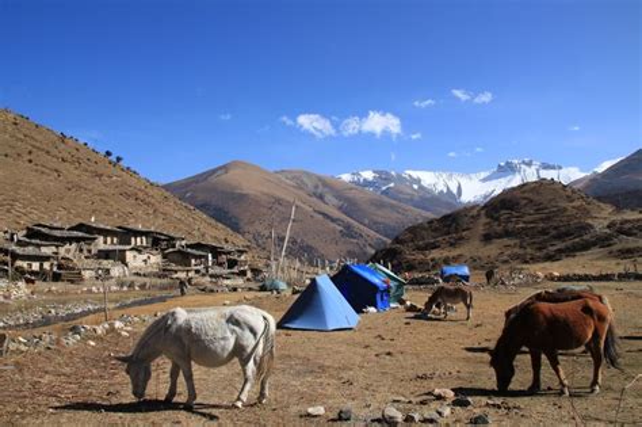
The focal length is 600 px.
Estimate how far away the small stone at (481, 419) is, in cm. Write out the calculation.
Edges: (469, 421), (491, 421)
Physical size ≈ 36.2 cm
Size in the image = 491 - 469 = 22 px
Distance = focal length * physical size / size in the image = 600 * 36.2 / 22 = 987.3 cm
